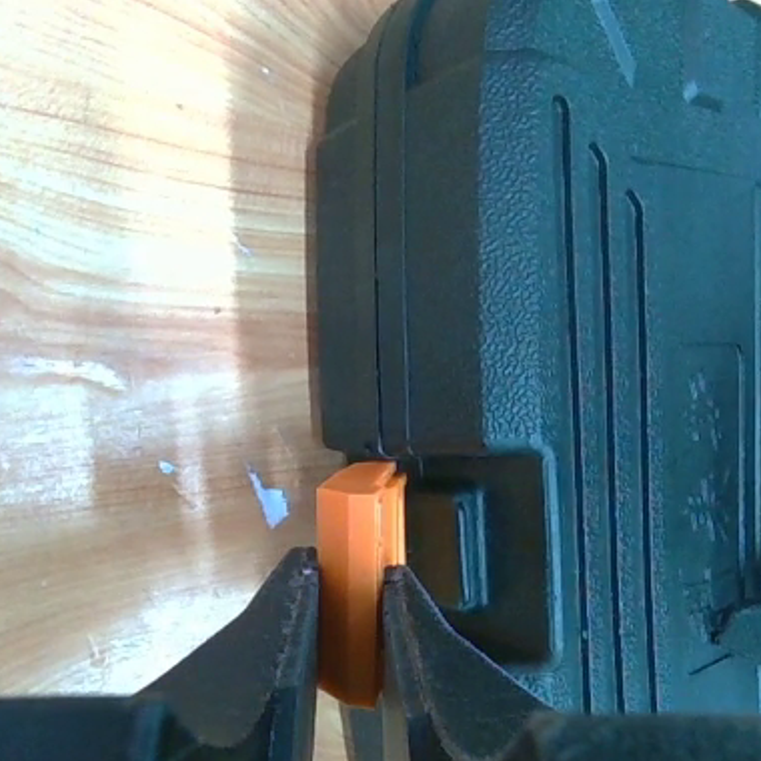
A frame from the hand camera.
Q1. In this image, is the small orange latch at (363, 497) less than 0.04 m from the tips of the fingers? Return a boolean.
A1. True

